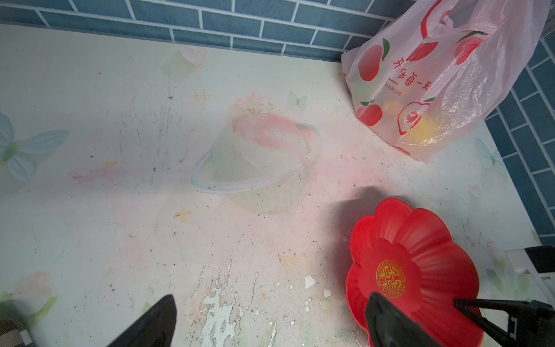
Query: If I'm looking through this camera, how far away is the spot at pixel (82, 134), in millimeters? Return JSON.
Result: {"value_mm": 318}
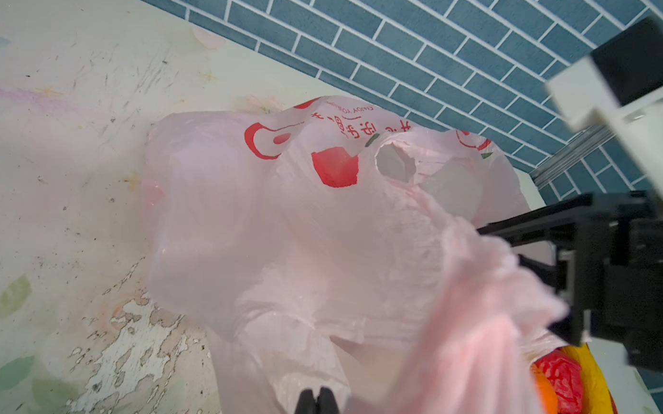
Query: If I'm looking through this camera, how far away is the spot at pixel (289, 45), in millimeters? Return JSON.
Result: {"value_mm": 611}
